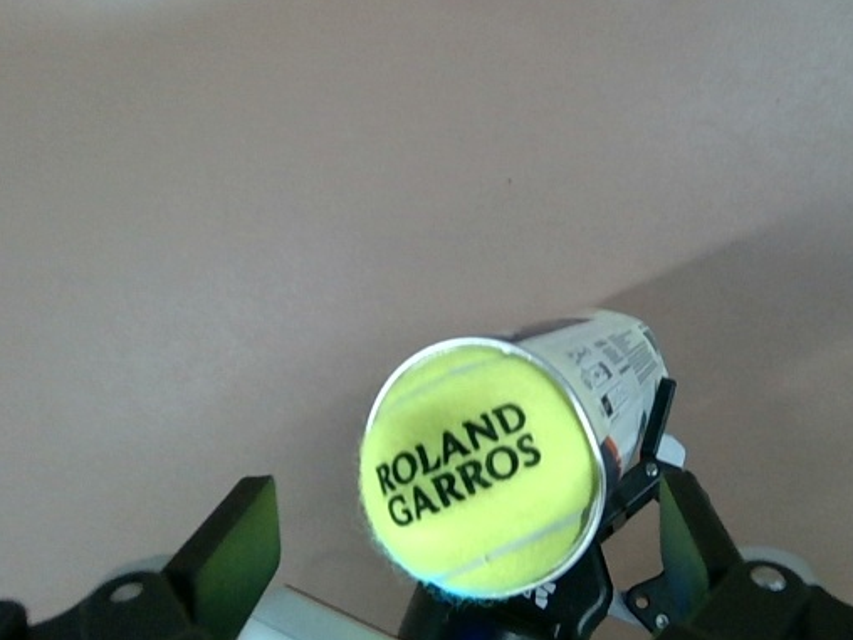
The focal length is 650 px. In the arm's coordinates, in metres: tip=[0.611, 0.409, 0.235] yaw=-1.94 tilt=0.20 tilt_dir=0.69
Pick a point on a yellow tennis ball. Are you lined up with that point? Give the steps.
Yellow tennis ball: at (479, 469)
Where the gripper would land: (469, 484)
Error right in the picture: about 0.004 m
Error up in the picture: about 0.007 m
Picture right, in the arm's axes = (cos(yaw), sin(yaw)) = (cos(-1.94), sin(-1.94)) = (-0.361, -0.933)
Picture up, in the arm's axes = (-sin(yaw), cos(yaw)) = (0.933, -0.361)
Move = error right * picture right + error up * picture up = 0.004 * (-0.361, -0.933) + 0.007 * (0.933, -0.361) = (0.005, -0.006) m
New position = tip + move = (0.611, 0.409) + (0.005, -0.006) = (0.616, 0.403) m
Length of the move = sqrt(0.005^2 + (-0.006)^2) = 0.008 m
Lined up (within 0.02 m)? 0.008 < 0.02, so yes
